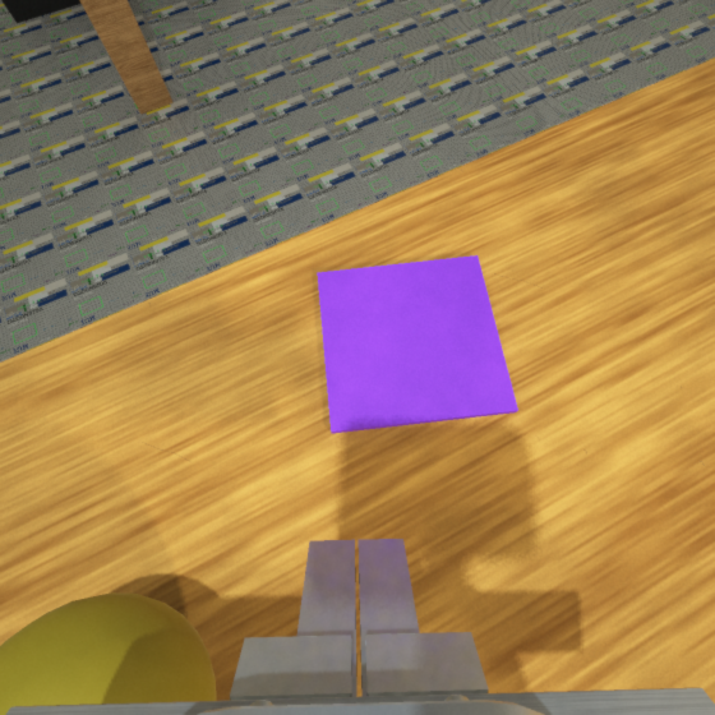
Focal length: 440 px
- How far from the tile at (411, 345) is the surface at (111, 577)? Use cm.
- about 16.0 cm
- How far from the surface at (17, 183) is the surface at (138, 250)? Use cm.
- about 48.8 cm
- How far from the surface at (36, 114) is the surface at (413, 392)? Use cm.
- about 181.0 cm
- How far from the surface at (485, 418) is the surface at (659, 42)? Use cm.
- about 192.9 cm
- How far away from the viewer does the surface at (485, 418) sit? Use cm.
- about 19.6 cm
